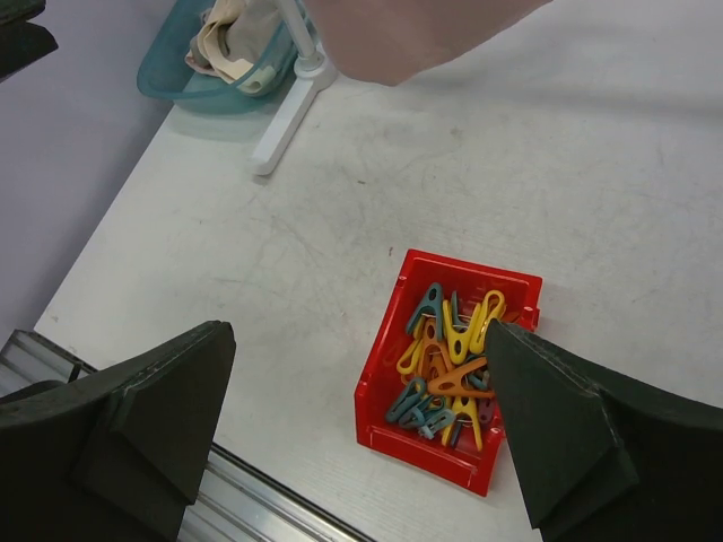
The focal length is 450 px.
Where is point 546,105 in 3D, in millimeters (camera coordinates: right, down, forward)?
(219, -192, 516)

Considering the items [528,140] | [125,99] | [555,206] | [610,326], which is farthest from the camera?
[125,99]

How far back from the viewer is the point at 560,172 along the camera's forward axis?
0.479m

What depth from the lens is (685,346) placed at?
0.381m

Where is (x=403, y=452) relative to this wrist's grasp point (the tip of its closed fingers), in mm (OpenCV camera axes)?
(41, 139, 232)

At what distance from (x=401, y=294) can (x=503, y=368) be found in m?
0.265

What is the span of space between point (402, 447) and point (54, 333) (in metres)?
0.528

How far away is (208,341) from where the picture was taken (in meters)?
0.129

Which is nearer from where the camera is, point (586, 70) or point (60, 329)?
point (586, 70)

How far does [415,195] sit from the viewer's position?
52.4 cm

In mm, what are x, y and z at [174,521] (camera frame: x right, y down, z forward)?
(-45, 62, 108)

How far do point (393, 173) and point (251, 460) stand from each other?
0.363 m

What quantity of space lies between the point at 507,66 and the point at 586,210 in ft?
0.739

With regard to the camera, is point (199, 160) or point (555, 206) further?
point (199, 160)

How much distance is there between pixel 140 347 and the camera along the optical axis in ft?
1.852

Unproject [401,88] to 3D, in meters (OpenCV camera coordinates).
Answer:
(0.057, -0.243, 0.596)

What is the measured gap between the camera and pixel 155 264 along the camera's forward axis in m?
0.611

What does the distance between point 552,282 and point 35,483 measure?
1.453ft

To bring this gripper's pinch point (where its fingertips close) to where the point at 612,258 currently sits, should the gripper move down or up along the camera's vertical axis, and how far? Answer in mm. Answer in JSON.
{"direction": "up", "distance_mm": 30}

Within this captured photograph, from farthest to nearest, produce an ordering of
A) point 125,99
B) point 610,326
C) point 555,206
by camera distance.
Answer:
1. point 125,99
2. point 555,206
3. point 610,326

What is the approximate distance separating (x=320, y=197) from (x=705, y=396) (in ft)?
1.443

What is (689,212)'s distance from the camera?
0.422 meters

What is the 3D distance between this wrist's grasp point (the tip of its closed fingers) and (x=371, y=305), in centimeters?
33.9

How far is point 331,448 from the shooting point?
1.446 feet

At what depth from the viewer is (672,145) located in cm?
45.2

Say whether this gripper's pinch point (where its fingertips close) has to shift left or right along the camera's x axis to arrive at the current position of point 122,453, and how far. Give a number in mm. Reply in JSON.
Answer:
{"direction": "left", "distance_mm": 43}

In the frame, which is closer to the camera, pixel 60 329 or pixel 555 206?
pixel 555 206
